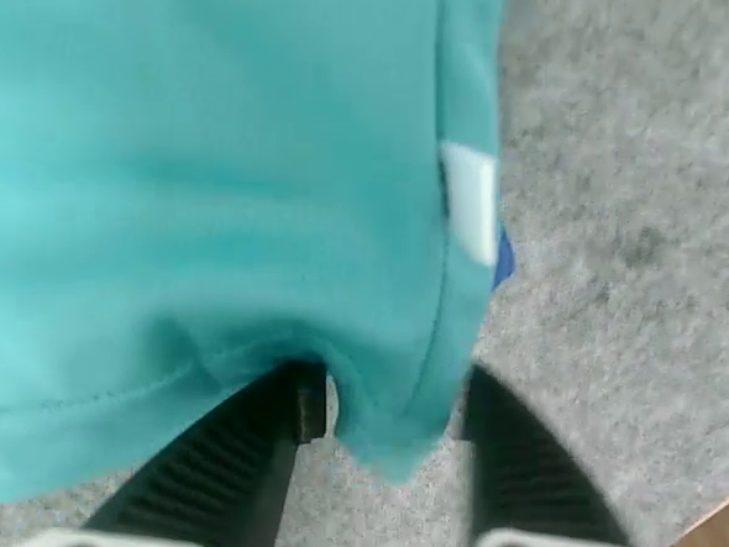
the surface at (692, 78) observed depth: 0.16 metres.
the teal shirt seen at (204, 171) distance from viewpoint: 0.14 metres.
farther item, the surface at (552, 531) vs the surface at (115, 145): The surface at (115, 145).
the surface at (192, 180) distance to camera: 0.14 metres.
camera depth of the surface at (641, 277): 0.18 metres.
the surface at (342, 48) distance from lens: 0.13 metres.
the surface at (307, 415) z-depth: 0.12 metres.
